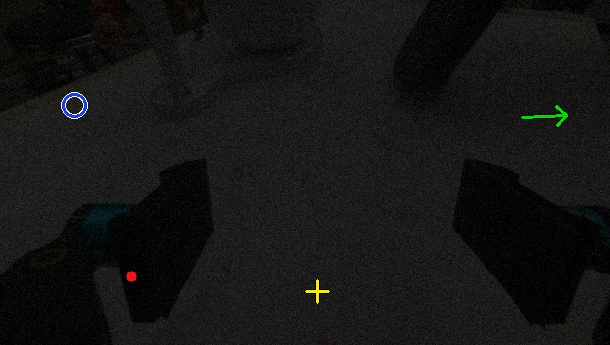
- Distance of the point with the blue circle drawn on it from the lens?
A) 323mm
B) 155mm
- A) 323mm
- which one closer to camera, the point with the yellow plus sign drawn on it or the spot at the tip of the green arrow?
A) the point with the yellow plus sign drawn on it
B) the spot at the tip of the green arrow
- A) the point with the yellow plus sign drawn on it
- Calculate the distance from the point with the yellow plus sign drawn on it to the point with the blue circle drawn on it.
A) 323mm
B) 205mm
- A) 323mm
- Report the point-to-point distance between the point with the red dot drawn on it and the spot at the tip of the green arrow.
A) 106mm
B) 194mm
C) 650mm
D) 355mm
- D) 355mm
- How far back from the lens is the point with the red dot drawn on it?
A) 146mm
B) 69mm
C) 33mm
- B) 69mm
